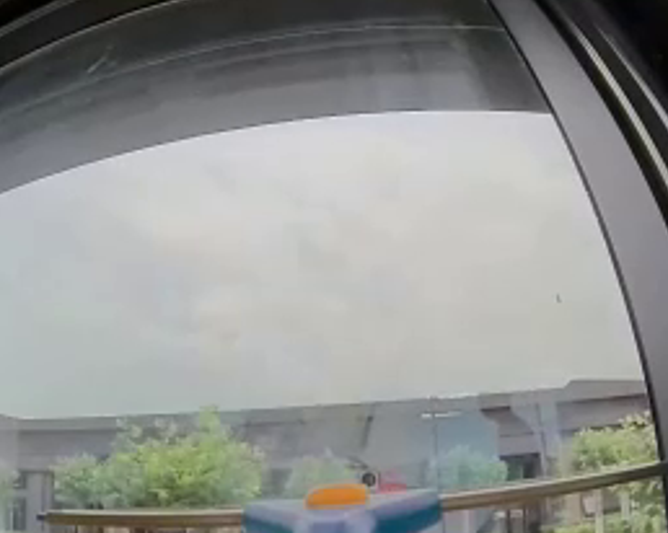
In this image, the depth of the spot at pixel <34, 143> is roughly 44.9 centimeters.
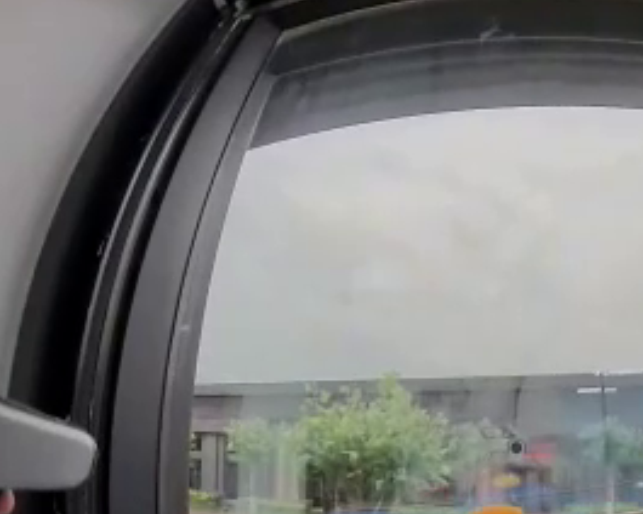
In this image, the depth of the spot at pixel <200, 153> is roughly 44.3 centimeters.
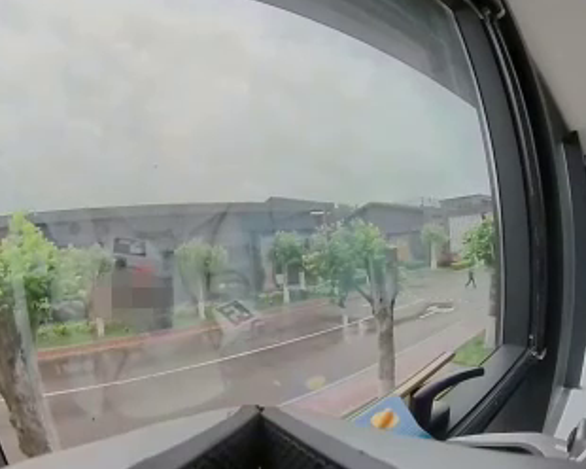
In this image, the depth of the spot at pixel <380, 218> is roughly 36.8 centimeters.
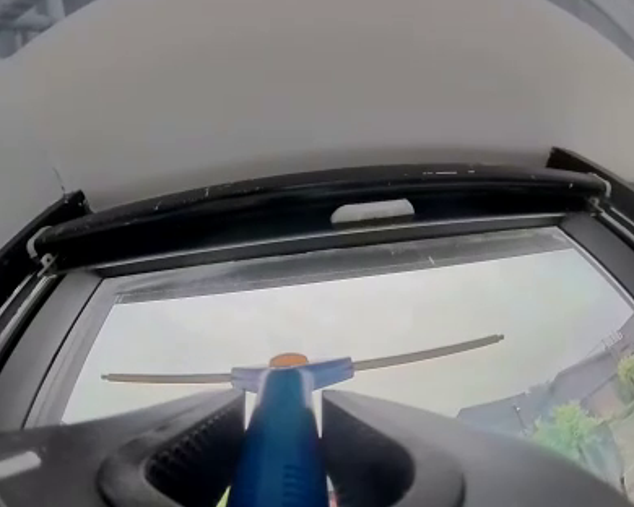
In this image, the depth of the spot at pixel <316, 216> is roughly 21.8 centimeters.
